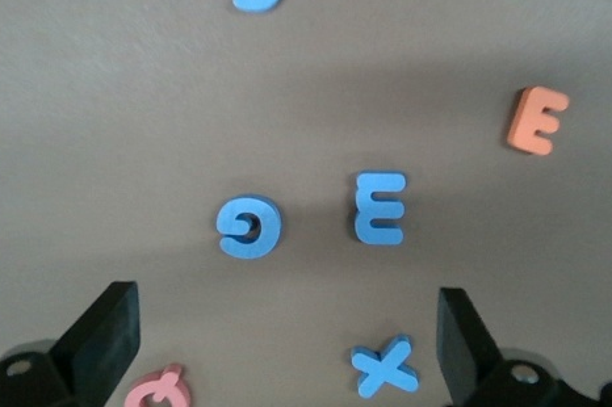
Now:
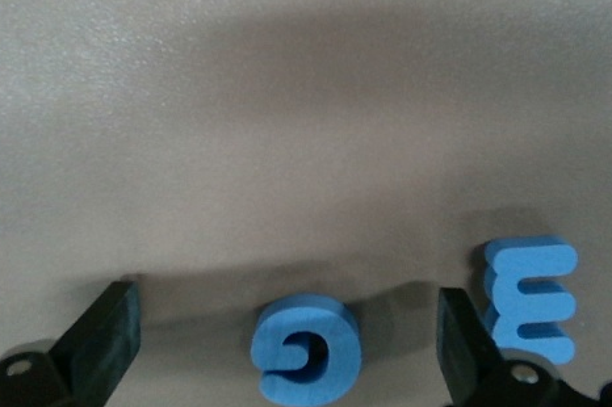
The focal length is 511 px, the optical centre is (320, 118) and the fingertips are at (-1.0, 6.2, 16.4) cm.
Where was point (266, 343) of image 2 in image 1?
[225, 217]
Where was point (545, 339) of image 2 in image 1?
[386, 229]
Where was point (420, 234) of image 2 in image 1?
[318, 165]
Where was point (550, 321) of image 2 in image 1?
[389, 218]
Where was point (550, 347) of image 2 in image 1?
[389, 234]
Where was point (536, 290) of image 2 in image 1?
[381, 199]
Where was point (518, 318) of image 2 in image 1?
[370, 215]
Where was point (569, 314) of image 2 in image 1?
[400, 215]
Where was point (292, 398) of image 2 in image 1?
[238, 252]
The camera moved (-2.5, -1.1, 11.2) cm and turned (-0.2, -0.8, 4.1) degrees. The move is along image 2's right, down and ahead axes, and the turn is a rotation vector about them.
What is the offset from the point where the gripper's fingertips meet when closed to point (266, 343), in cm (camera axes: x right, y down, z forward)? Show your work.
Same point in image 1: (225, 217)
Lens distortion: small
Corrected for the turn = (225, 217) rotated by (0.2, 0.8, -4.1) degrees = (240, 221)
Parallax in y = 221 - 343 = -122 px
Pixels from centre = 221 - 118 = 103 px
Depth = (focal length * move down - pixels from centre * move ahead) / parallax = (511 * (-1.1) - 103 * 11.2) / (-122) = (-562.1 - 1153.6) / (-122) = -1715.7 / (-122) = 14.1 cm
Right of the camera = (x - centre x) * depth / focal length = (266 - 320) * 14.1 / 511 = -1.5 cm
Down from the camera = (y - centre y) * depth / focal length = (343 - 118) * 14.1 / 511 = 6.2 cm
Offset = (right, down, depth) - fingertips = (-1.5, 6.2, 14.1) - (-1.0, 6.2, 16.4) = (-0.5, 0.0, -2.3) cm
Between the fingers? yes
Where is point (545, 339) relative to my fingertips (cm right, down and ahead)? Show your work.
Same point in image 1: (386, 229)
Lens distortion: small
Corrected for the turn = (386, 229) rotated by (0.2, 0.8, -4.1) degrees = (401, 222)
Parallax in x = 401 - 545 = -144 px
Pixels from centre = 401 - 320 = 81 px
Depth = (focal length * move right - pixels from centre * move ahead) / parallax = (511 * (-2.5) - 81 * 11.2) / (-144) = (-1277.5 - 907.2) / (-144) = -2184.7 / (-144) = 15.2 cm
Right of the camera = (x - centre x) * depth / focal length = (545 - 320) * 15.2 / 511 = 6.7 cm
Down from the camera = (y - centre y) * depth / focal length = (339 - 118) * 15.2 / 511 = 6.6 cm
Offset = (right, down, depth) - fingertips = (6.7, 6.6, 15.2) - (-1.0, 6.2, 16.4) = (7.7, 0.4, -1.2) cm
Between the fingers? no
